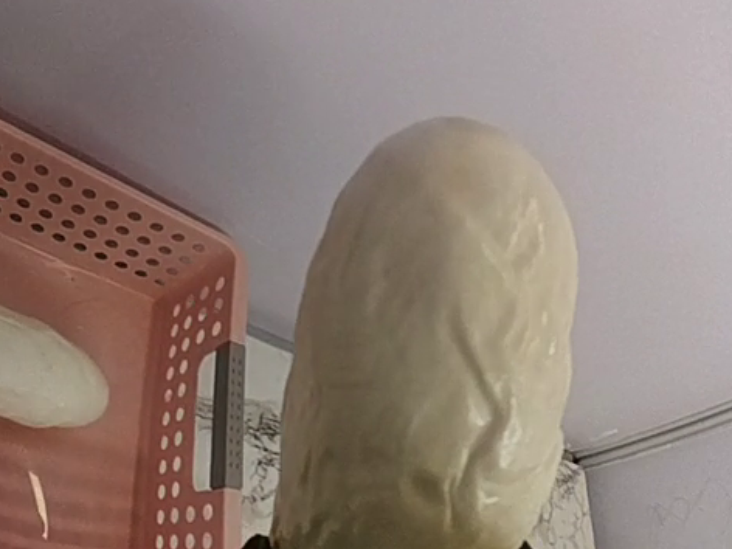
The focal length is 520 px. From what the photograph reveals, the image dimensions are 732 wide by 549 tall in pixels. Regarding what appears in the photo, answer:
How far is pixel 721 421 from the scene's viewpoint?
0.734 meters

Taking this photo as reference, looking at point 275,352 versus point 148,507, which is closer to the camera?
point 148,507

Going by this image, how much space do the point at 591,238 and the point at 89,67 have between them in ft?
1.112

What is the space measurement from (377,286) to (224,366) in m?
0.219

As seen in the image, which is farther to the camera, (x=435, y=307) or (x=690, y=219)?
(x=690, y=219)

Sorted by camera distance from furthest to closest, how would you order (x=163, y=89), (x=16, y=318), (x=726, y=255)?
(x=726, y=255) → (x=163, y=89) → (x=16, y=318)

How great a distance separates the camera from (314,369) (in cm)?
7.5

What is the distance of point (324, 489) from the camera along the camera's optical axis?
0.234 feet

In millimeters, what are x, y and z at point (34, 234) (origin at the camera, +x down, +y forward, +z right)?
(-24, 270, -198)

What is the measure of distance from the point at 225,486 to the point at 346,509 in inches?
7.43

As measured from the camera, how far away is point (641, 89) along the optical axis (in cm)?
24.9

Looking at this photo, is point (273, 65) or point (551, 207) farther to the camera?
point (273, 65)

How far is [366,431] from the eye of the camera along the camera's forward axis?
6.9 cm

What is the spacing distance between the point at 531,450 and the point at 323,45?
21.2 centimetres

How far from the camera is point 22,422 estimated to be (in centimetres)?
21.2

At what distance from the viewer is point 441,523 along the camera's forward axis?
0.066m

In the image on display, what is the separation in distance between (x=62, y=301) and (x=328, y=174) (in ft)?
0.588

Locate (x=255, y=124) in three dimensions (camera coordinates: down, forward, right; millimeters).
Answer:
(-78, 263, -58)

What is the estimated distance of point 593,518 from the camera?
82.3cm

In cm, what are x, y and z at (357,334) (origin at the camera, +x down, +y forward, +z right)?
(0.8, 7.1, -0.1)

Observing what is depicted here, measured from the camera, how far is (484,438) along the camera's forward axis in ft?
0.218

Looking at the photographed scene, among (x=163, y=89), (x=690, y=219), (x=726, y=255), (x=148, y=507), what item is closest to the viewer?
(x=163, y=89)
